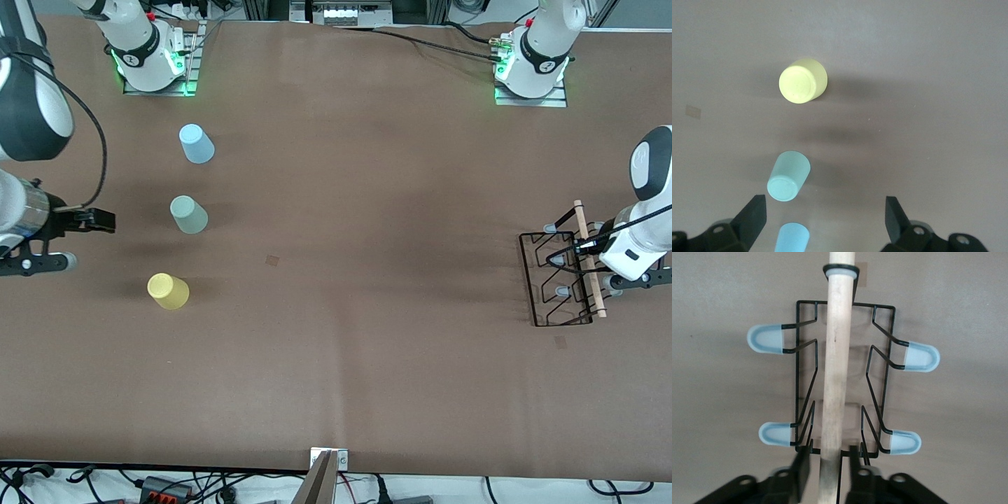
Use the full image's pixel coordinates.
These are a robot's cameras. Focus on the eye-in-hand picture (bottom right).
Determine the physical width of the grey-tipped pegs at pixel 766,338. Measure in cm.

My estimate is 2.4 centimetres.

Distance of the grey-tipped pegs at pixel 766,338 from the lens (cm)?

It's roughly 13.6 centimetres from the lens.

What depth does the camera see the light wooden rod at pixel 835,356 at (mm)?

Approximately 117 millimetres.

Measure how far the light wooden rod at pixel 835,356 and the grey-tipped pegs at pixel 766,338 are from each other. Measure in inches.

Close to 2.1 inches.

